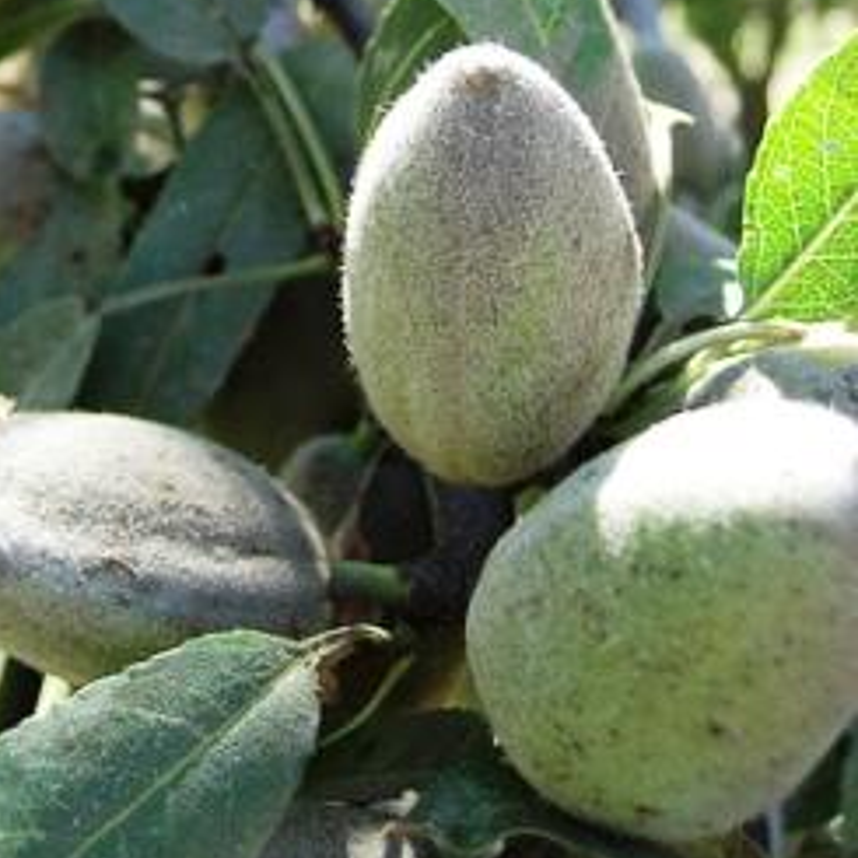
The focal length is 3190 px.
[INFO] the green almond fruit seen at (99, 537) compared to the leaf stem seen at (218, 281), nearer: the green almond fruit
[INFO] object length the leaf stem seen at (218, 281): 1 inch
